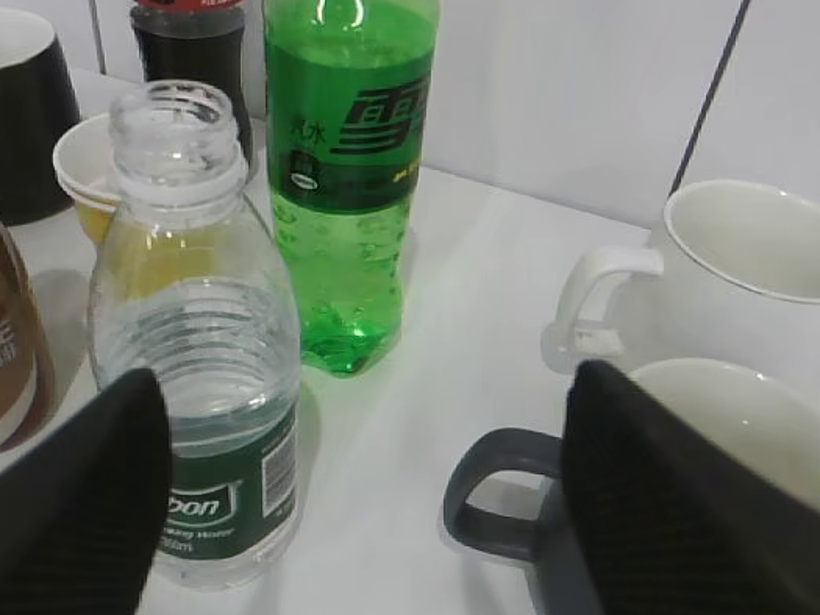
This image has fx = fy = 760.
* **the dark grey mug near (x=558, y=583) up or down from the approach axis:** down
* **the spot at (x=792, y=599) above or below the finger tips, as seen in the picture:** below
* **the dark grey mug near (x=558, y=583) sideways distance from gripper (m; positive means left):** -0.059
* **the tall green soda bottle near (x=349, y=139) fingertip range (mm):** 158
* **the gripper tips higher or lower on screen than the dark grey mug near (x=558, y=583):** higher
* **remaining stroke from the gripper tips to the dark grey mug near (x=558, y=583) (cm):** 7.6
